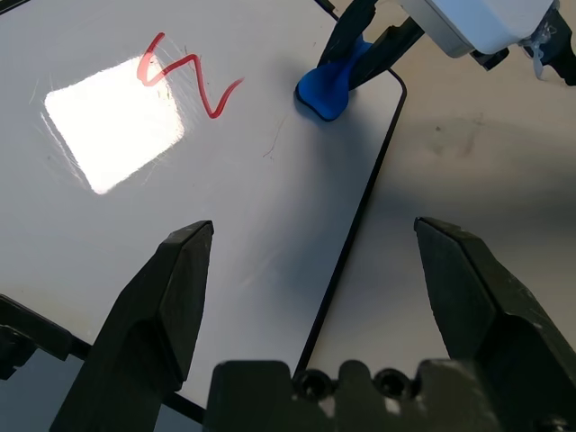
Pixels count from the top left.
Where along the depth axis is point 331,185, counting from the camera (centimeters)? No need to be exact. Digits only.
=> 24
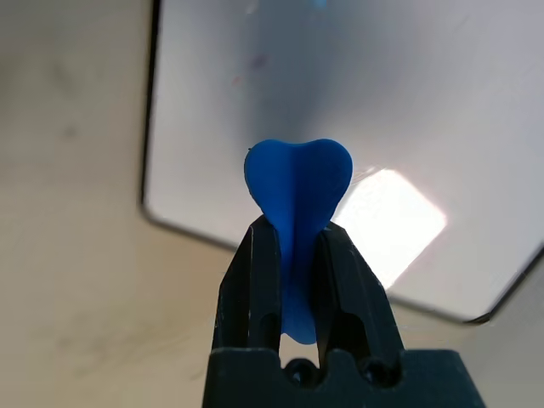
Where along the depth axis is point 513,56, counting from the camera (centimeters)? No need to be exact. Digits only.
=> 14
